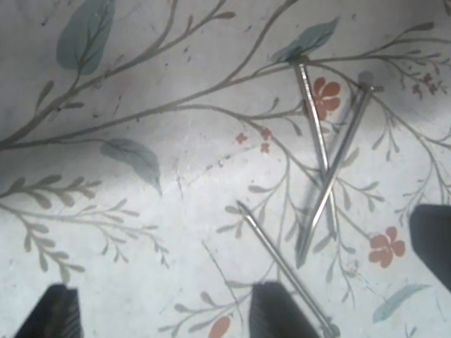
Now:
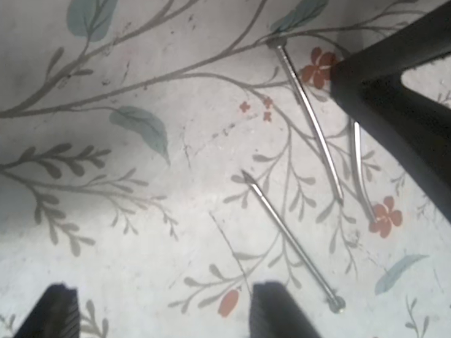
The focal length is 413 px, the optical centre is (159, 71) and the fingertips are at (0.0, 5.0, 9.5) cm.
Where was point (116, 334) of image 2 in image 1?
out of view
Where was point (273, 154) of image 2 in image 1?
[270, 185]
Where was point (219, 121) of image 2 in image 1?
[214, 153]
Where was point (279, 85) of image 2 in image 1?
[278, 116]
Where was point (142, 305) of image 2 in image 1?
[132, 329]
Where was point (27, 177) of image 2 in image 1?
[17, 207]
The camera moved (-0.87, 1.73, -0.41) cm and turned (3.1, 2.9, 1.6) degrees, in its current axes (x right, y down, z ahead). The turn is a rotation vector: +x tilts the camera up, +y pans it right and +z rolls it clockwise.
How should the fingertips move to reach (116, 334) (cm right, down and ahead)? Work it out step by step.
Match in image 1: out of view, so can't triangulate
Depth by eye ≈ 14.7 cm
Right of the camera ≈ -1.5 cm
Down from the camera ≈ 8.8 cm
From the fingertips = (right, down, depth) - fingertips = (-1.5, 8.8, 14.7) - (0.0, 5.0, 9.5) = (-1.5, 3.8, 5.2) cm
Would closing now pinch that exact spot? no
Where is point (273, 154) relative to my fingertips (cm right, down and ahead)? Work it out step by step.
Match in image 1: (270, 185)
Lens distortion: small
Corrected for the turn = (270, 185) rotated by (-3.1, -2.9, -1.6) degrees = (253, 205)
Parallax in y = 205 - 154 = 51 px
Pixels from centre = 205 - 71 = 134 px
Depth = (focal length × move down - pixels from centre × move ahead) / parallax = (413 × 1.73 - 134 × (-0.41)) / 51 = (714.49 - (-54.94)) / 51 = 769.43 / 51 = 15.1 cm
Right of the camera = (x - centre x) × depth / focal length = (273 - 159) × 15.1 / 413 = 4.2 cm
Down from the camera = (y - centre y) × depth / focal length = (154 - 71) × 15.1 / 413 = 3.0 cm
From the fingertips = (right, down, depth) - fingertips = (4.2, 3.0, 15.1) - (0.0, 5.0, 9.5) = (4.2, -2.0, 5.6) cm
Would closing now pinch that exact spot? no
